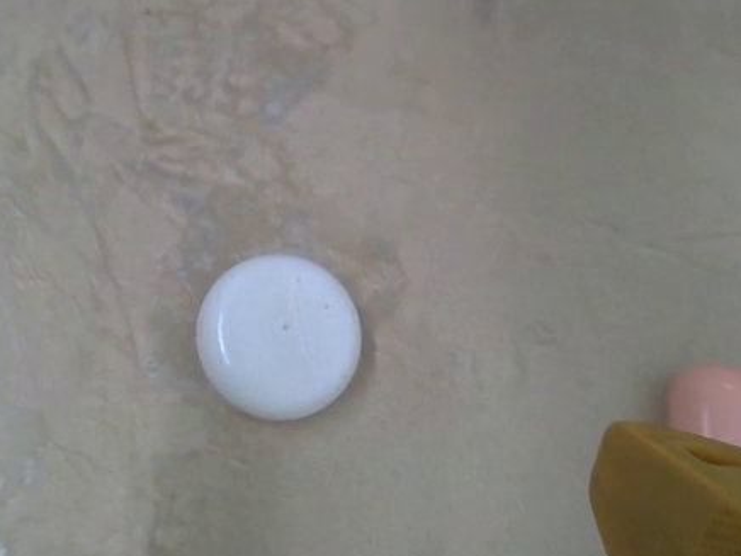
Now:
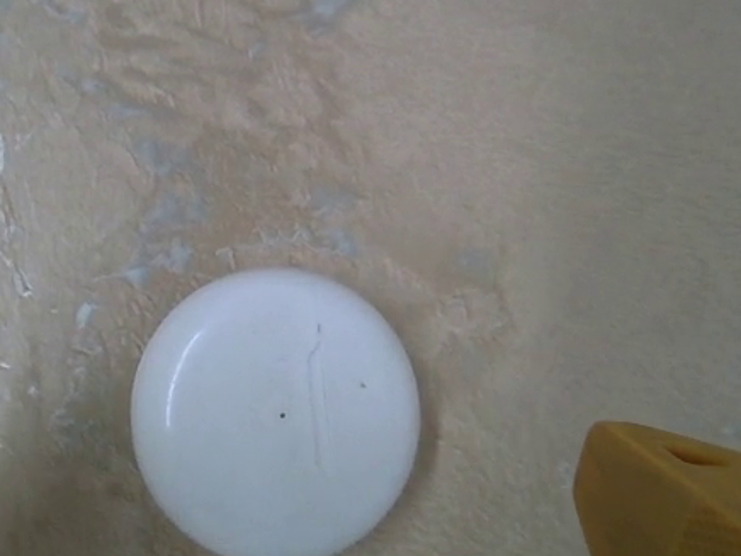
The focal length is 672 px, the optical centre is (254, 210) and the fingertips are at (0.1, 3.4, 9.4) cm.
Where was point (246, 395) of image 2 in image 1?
[263, 319]
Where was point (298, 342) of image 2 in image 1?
[288, 287]
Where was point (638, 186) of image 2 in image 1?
[468, 195]
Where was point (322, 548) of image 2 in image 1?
[315, 403]
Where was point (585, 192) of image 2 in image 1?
[439, 201]
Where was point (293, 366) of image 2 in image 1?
[287, 300]
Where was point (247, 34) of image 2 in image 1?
[230, 130]
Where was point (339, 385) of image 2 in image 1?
[313, 308]
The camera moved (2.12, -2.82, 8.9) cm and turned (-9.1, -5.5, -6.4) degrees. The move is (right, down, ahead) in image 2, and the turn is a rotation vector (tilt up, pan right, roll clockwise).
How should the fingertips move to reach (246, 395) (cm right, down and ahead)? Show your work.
Same point in image 1: (263, 319)
Lens distortion: small
Without the rotation = (263, 319) rotated by (9.1, 5.5, 6.4) degrees = (321, 216)
Shift in y = 216 - 395 = -179 px
Pixels from centre = 216 - 210 = 6 px
Depth = (focal length * move down - pixels from centre * move ahead) / shift = (672 * (-2.82) - 6 * 8.9) / (-179) = (-1895.04 - 53.4) / (-179) = -1948.44 / (-179) = 10.9 cm
Right of the camera = (x - centre x) * depth / focal length = (246 - 254) * 10.9 / 672 = -0.1 cm
Down from the camera = (y - centre y) * depth / focal length = (395 - 210) * 10.9 / 672 = 3.0 cm
From the fingertips = (right, down, depth) - fingertips = (-0.1, 3.0, 10.9) - (0.1, 3.4, 9.4) = (-0.2, -0.4, 1.5) cm
Between the fingers? no
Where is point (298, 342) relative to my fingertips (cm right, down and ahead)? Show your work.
Same point in image 1: (288, 287)
Lens distortion: small
Without the rotation = (288, 287) rotated by (9.1, 5.5, 6.4) degrees = (350, 187)
Shift in y = 187 - 342 = -155 px
Pixels from centre = 187 - 210 = -23 px
Depth = (focal length * move down - pixels from centre * move ahead) / shift = (672 * (-2.82) - (-23) * 8.9) / (-155) = (-1895.04 - (-204.7)) / (-155) = -1690.34 / (-155) = 10.9 cm
Right of the camera = (x - centre x) * depth / focal length = (298 - 254) * 10.9 / 672 = 0.7 cm
Down from the camera = (y - centre y) * depth / focal length = (342 - 210) * 10.9 / 672 = 2.1 cm
From the fingertips = (right, down, depth) - fingertips = (0.7, 2.1, 10.9) - (0.1, 3.4, 9.4) = (0.6, -1.3, 1.5) cm
Between the fingers? no
